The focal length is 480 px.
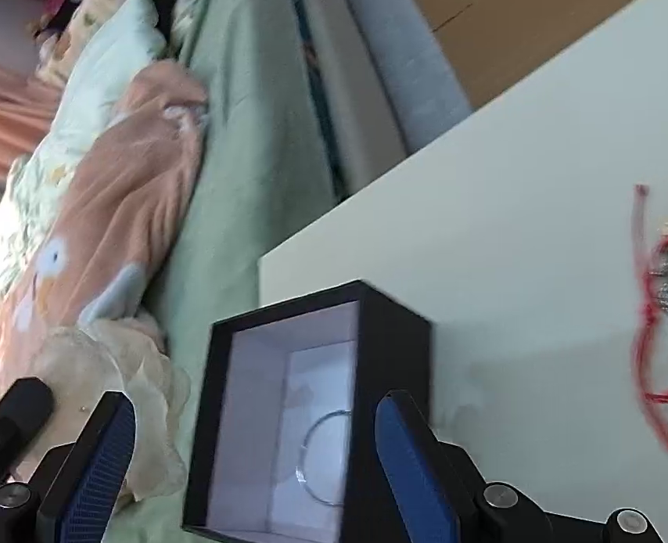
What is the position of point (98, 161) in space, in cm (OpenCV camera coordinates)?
(-28.6, -13.9, 53.5)

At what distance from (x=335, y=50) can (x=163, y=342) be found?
627 mm

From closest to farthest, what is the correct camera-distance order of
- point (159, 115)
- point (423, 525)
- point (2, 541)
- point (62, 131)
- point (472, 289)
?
point (2, 541)
point (423, 525)
point (472, 289)
point (159, 115)
point (62, 131)

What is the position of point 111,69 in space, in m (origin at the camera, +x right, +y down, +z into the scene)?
(-0.376, -0.359, 0.725)

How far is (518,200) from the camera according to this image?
0.23 m

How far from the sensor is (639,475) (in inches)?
5.60

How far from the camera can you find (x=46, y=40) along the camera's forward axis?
5.453 feet

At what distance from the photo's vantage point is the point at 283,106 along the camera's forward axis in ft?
1.77

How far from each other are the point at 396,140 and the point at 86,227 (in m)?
0.52

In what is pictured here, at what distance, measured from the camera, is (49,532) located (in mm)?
60

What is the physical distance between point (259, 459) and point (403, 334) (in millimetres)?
115

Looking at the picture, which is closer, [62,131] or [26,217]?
[62,131]

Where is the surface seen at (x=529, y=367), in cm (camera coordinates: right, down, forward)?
(8.5, 4.0, 19.2)

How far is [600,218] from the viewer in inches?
7.49

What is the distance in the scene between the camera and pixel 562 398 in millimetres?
177

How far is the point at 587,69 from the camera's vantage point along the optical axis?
213 millimetres

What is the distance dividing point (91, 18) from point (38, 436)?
1842 mm

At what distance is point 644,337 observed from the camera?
0.524ft

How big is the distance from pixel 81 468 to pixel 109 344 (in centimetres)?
9.9

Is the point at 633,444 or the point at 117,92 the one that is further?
the point at 117,92

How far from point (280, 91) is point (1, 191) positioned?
7.028ft

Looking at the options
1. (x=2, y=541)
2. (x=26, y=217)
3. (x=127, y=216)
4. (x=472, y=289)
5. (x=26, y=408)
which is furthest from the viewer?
(x=26, y=217)

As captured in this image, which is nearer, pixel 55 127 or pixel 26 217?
pixel 55 127
